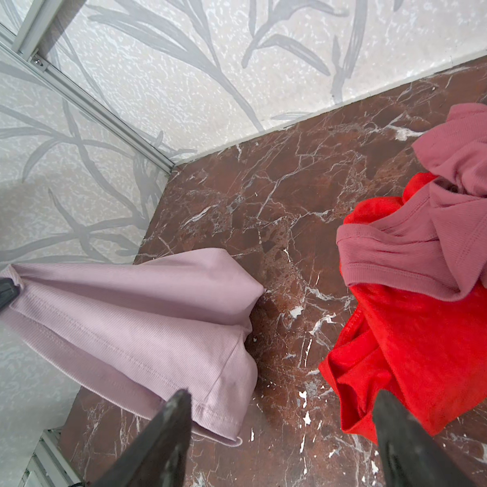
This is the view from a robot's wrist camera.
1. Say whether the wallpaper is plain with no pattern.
No, it has leaf shapes.
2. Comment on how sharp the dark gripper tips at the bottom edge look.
They look blurry and out of focus compared with the surface behind them.
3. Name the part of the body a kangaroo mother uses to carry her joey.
Her pouch.
4. Measure the sideways offset of the bright red cloth at pixel x=447, y=345 from the jaws.
right: 141 millimetres
5. Estimate how far from the lens the bright red cloth at pixel x=447, y=345 is.
225 millimetres
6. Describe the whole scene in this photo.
Several pieces of fabric lie on a dark reddish-brown, marble-patterned surface, with a pale pink one on the left being held up at its end by something dark. On the right, a dusky pink fabric rests on top of a bright red one. Behind them is light wallpaper with grey leaf shapes, along with parts of a metal frame.
